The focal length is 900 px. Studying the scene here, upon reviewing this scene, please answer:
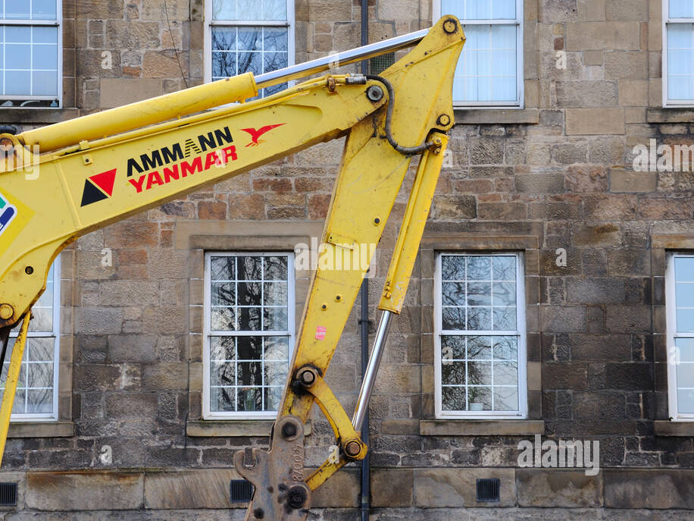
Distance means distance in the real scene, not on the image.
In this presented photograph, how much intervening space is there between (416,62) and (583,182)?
4973 millimetres

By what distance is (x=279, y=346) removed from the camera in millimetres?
10242

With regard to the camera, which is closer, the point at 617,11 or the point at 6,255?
the point at 6,255

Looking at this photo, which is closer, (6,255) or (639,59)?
(6,255)

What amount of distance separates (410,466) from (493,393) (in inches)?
50.8

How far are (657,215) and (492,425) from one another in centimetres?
304

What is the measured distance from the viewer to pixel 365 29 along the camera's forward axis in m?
10.3

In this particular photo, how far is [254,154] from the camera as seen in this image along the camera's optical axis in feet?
18.8

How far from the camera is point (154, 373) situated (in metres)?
9.94

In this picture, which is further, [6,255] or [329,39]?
[329,39]

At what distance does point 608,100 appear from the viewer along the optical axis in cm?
1040

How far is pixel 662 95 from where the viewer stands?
34.3ft

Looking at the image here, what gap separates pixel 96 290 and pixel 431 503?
439 centimetres

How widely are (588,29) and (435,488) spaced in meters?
5.48

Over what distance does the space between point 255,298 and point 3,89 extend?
3753 millimetres

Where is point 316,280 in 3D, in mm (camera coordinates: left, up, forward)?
(194, -125, 5689)

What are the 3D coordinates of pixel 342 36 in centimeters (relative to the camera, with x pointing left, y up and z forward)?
(6, 255, 1041)

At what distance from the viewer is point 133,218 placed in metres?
10.1

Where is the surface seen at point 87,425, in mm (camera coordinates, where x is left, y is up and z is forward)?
(2856, -1817, 9816)

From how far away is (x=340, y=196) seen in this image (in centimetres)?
578

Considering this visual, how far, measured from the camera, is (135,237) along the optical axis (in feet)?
33.1
